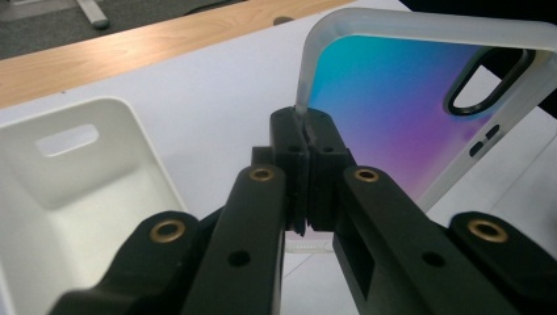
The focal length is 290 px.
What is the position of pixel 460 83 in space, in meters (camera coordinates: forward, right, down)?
(0.122, 0.078, -0.032)

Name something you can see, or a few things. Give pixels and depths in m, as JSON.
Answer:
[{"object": "phone case", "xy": [394, 99], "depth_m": 0.128}, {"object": "white bin", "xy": [79, 197], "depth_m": 0.258}]

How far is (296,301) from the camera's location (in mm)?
251

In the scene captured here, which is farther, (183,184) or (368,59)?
(183,184)

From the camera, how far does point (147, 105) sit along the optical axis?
0.326m

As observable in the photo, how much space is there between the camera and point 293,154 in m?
0.088

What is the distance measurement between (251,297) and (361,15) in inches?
3.61

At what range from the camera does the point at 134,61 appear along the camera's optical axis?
0.385m

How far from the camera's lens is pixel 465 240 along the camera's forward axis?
2.38 inches

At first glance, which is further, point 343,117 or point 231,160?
point 231,160

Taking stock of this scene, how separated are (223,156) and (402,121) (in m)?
0.209

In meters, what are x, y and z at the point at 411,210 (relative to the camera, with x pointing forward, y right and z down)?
(0.066, 0.031, 0.012)

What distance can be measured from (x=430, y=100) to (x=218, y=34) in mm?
392

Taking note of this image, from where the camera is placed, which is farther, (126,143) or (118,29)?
(118,29)

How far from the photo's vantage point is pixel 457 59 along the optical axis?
110mm

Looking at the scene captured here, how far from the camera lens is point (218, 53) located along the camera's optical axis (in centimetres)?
39.3

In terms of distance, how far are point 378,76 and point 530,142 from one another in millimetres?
456

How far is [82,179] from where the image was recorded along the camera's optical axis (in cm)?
25.1
